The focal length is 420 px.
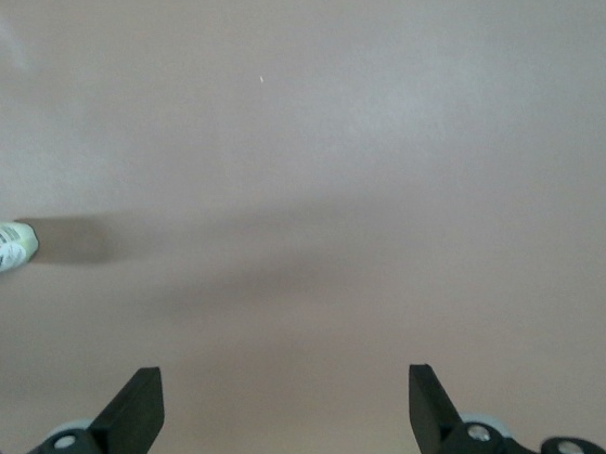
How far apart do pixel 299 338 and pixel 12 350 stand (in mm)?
494

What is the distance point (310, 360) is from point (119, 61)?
0.549 m

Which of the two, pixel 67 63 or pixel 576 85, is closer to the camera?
pixel 576 85

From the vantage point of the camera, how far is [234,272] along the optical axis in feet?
2.196

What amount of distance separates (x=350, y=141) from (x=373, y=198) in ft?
0.303

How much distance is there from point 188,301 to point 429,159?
43.9 centimetres

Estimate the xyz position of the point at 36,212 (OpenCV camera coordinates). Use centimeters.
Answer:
(-42.7, -2.3, 67.8)

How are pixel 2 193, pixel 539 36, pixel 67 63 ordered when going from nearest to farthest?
pixel 539 36, pixel 67 63, pixel 2 193

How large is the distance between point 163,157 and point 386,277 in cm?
39.1

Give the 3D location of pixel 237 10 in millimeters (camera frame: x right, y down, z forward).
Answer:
(-93, -311, 597)

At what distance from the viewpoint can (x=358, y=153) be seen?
2.037 ft

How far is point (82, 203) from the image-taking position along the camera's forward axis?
2.193 ft

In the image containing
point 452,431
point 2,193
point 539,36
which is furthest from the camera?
point 2,193

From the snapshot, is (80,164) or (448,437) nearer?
(448,437)

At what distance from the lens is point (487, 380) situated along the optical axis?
671mm

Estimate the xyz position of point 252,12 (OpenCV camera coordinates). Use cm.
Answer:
(-7.3, -30.8, 59.6)

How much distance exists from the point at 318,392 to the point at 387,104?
0.473m

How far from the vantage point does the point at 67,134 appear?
0.650m

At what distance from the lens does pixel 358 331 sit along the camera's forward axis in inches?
26.44

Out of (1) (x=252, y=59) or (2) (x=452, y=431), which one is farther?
(1) (x=252, y=59)

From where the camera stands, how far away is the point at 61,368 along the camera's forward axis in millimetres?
726

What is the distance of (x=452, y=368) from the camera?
2.204 ft

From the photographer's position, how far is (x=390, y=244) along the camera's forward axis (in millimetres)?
642
